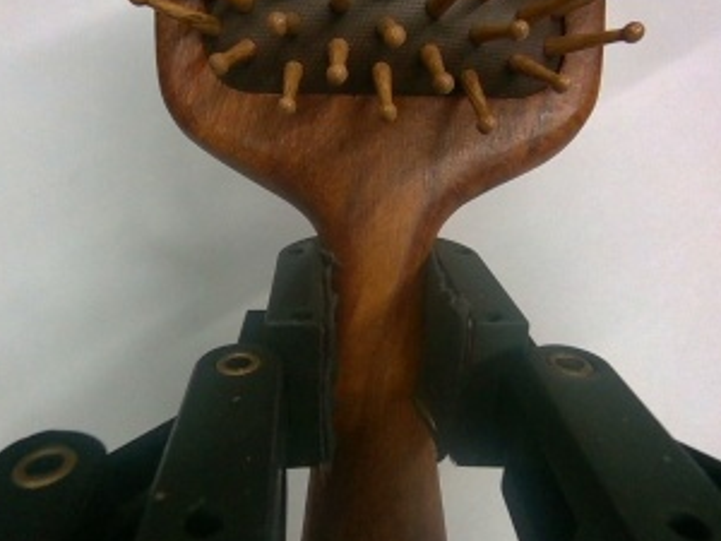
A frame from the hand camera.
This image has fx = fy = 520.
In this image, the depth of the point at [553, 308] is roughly 19.1 cm.
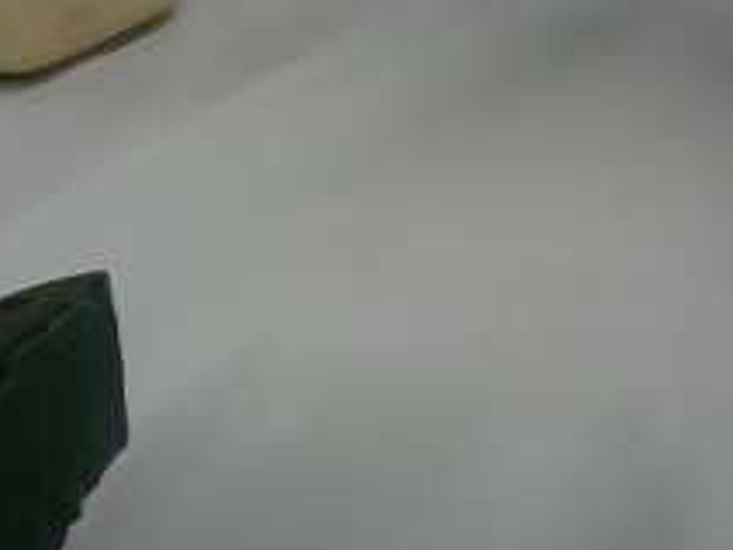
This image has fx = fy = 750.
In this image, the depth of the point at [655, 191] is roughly 21.9 cm.
